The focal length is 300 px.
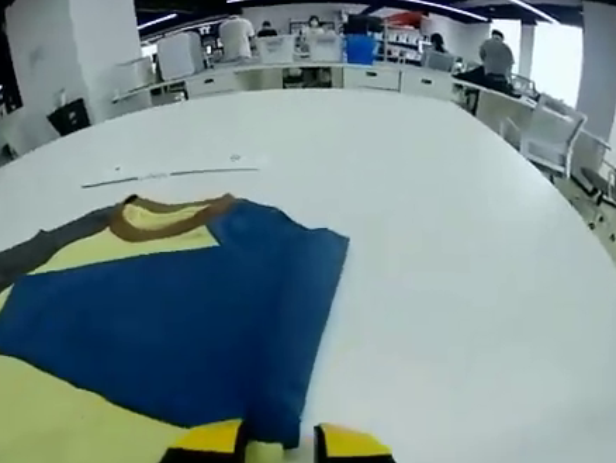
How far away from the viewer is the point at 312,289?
17.8cm

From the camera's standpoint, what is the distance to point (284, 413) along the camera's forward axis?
0.115 meters

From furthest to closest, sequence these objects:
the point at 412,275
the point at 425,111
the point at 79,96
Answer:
the point at 79,96 > the point at 425,111 > the point at 412,275

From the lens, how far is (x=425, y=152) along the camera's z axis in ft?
1.281

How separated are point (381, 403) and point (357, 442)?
0.154 feet

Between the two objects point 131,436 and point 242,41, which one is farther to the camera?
point 242,41

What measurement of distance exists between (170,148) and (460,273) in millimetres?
449

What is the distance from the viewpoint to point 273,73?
3862 mm

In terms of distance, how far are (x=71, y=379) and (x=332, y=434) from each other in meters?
0.159

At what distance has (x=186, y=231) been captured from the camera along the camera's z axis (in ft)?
0.777

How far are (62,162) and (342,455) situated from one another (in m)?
0.816

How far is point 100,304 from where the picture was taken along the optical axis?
0.168 meters

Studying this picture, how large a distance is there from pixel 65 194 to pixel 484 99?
10.638 feet

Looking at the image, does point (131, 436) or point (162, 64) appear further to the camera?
point (162, 64)

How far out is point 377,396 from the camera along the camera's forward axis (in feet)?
0.415

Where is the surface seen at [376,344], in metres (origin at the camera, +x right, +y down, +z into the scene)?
(0.039, 0.060, 0.152)

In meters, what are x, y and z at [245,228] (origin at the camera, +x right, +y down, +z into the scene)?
(-0.050, -0.003, 0.234)

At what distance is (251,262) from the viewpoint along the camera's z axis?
0.656 feet

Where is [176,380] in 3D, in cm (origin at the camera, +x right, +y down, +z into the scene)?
(-6.8, 7.6, 12.8)

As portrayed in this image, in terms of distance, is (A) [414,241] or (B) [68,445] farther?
(A) [414,241]

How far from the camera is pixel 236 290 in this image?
0.586 feet

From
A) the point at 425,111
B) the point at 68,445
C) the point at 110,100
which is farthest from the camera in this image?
the point at 110,100

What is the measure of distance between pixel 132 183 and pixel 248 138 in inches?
7.29
